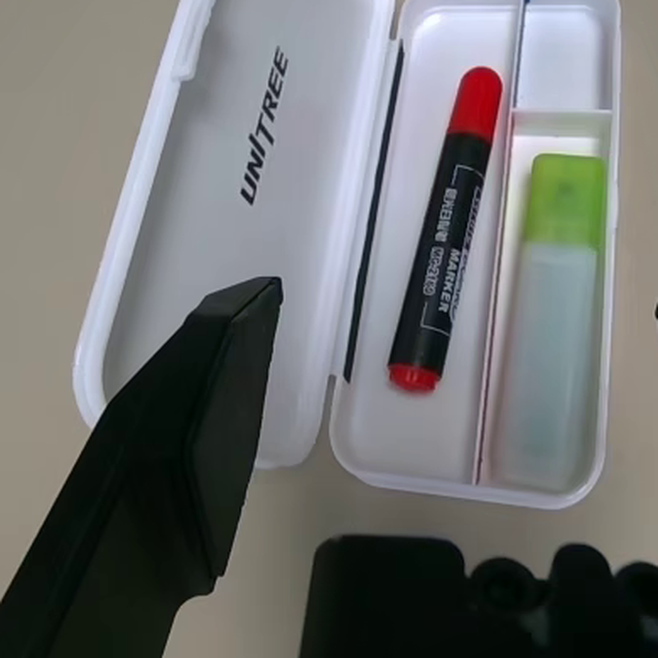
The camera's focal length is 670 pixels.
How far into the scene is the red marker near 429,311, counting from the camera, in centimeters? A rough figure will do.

about 22 cm

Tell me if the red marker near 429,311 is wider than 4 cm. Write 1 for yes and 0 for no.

0

